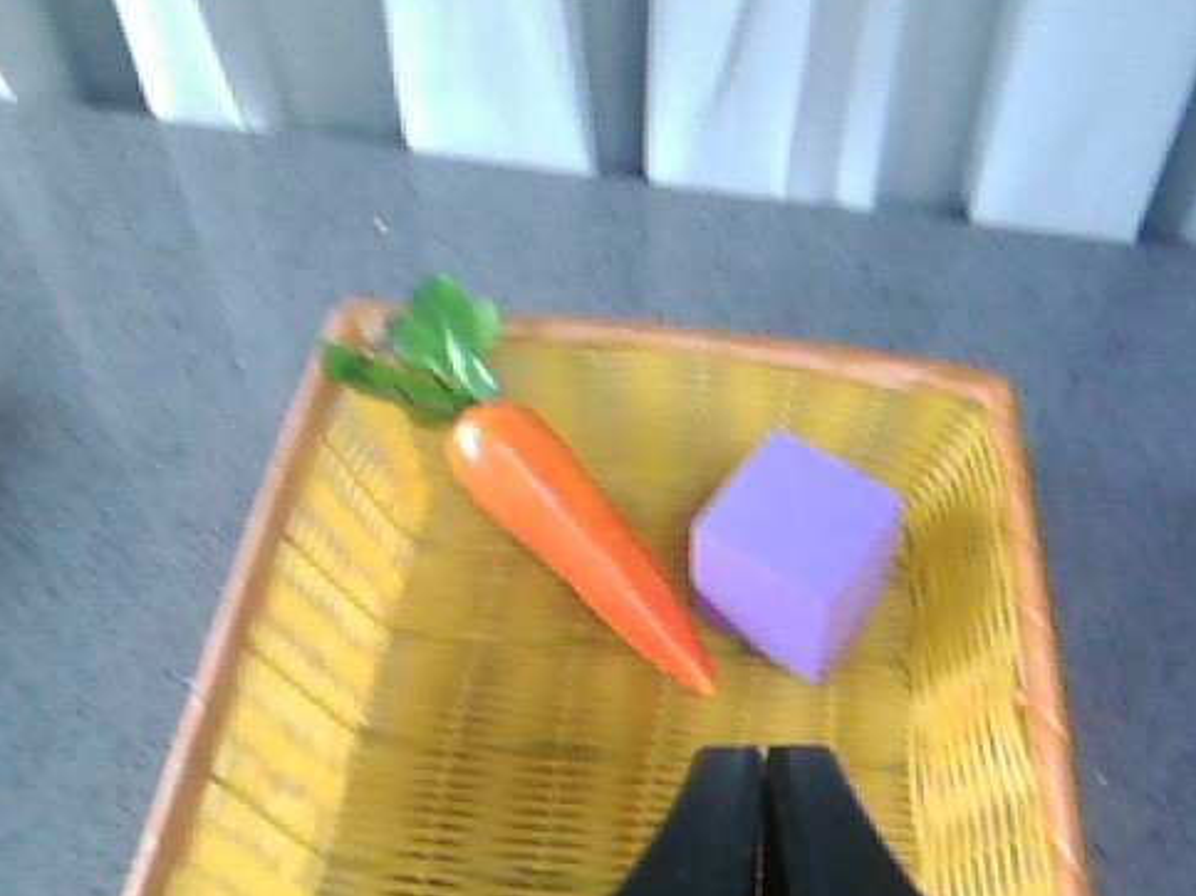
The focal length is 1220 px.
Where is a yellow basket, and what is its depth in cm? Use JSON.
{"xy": [427, 763], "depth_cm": 45.4}
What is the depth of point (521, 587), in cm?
50.3
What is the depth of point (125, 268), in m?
0.604
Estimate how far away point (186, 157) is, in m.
0.653
